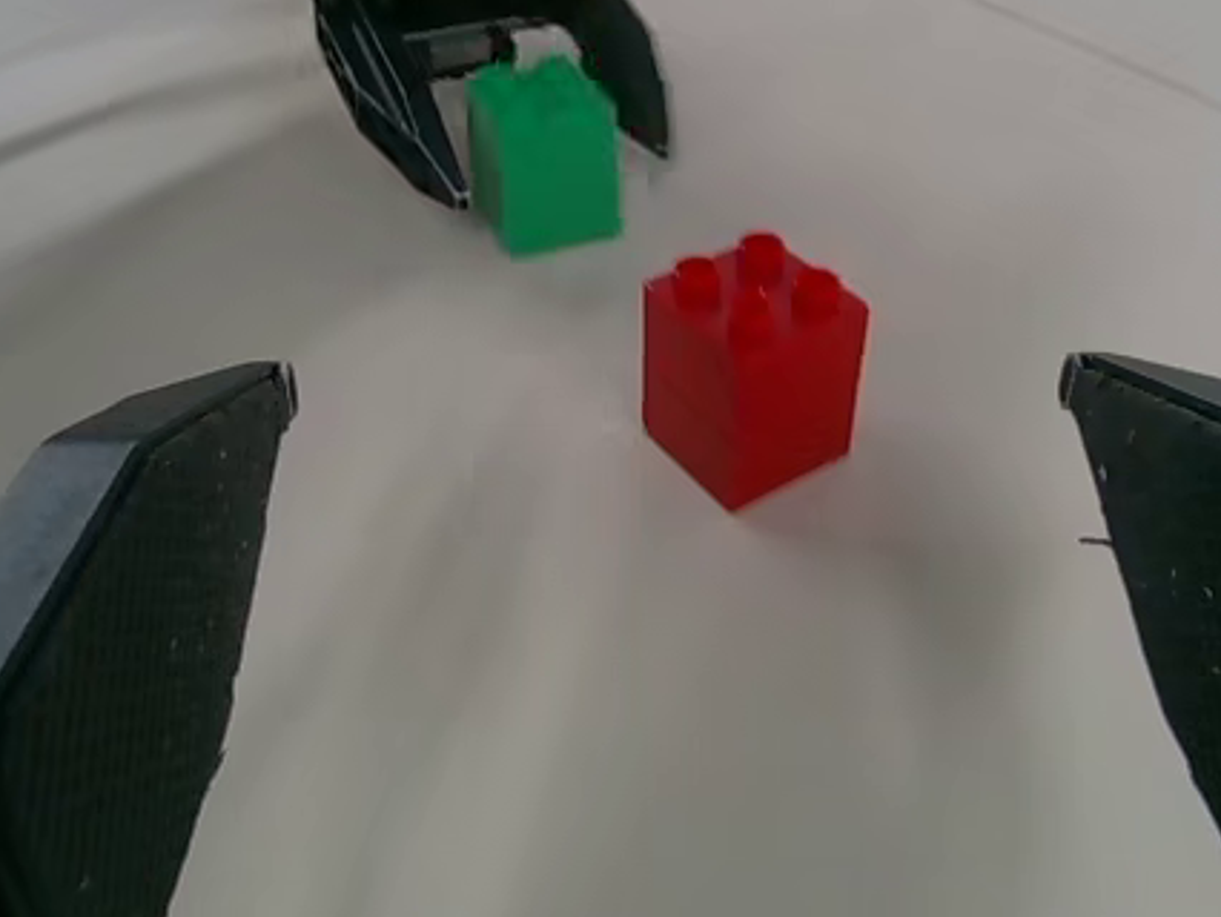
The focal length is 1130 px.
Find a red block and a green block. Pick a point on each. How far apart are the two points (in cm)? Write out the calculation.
Red block: at (752, 336), depth ≈ 20.2 cm
Green block: at (543, 121), depth ≈ 27.3 cm
Gap in the image plane ≈ 6.6 cm
Depth gap = 27.3 - 20.2 = 7.1 cm
Distance = √(gap in the image plane² + depth gap²) = √(6.6² + 7.1²) = 9.7 cm
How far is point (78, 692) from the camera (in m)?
0.06
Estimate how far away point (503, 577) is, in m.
0.20
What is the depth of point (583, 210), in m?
0.29
